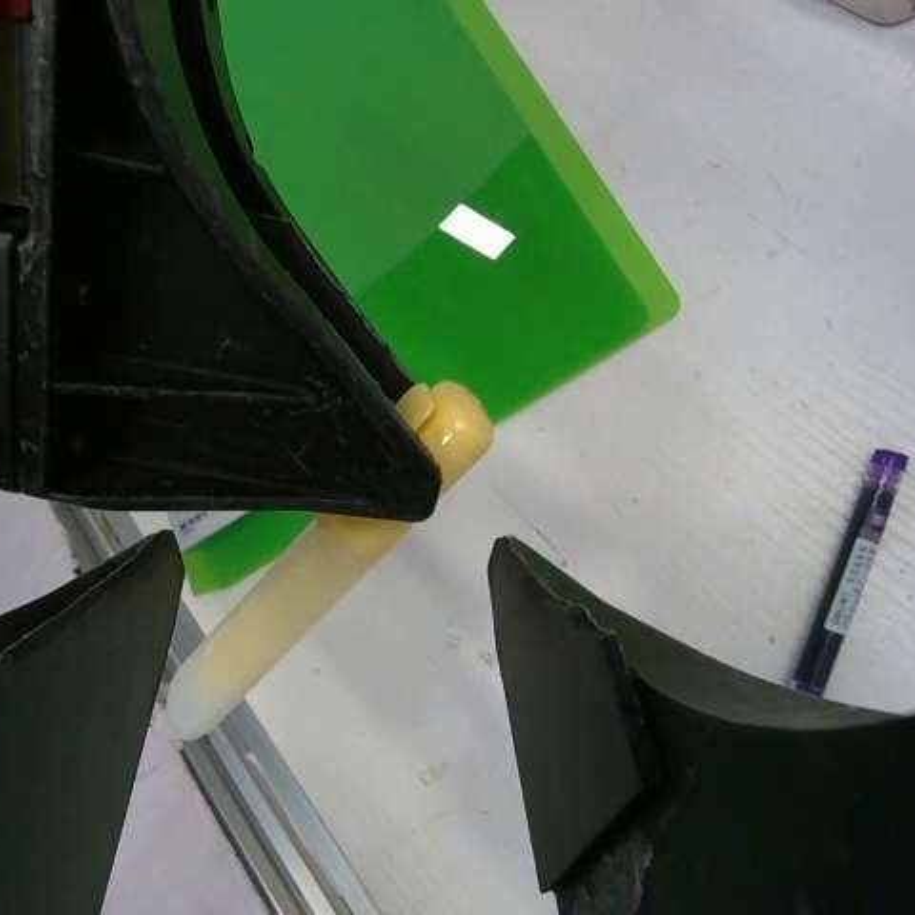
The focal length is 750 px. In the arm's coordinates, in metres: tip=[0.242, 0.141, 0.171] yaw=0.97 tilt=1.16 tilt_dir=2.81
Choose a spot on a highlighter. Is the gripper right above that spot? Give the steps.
Highlighter: pixel (300, 601)
Where the gripper would land: (563, 582)
Error right in the image ≈ -0.025 m
Error up in the image ≈ -0.009 m
Image right, in the arm's axes = (cos(yaw), sin(yaw)) = (cos(0.97), sin(0.97)) = (0.565, 0.825)
Image up, in the arm's axes = (-sin(yaw), cos(yaw)) = (-0.825, 0.565)
Move = error right · image right + error up · image up = -0.025 · (0.565, 0.825) + (-0.009) · (-0.825, 0.565) = (-0.007, -0.026) m
Goal = tip + move = (0.242, 0.141) + (-0.007, -0.026) = (0.235, 0.115) m
Length of the move = √((-0.007)² + (-0.026)²) = 0.027 m
Lined up (within 0.02 m)? 0.027 ≥ 0.02, so no
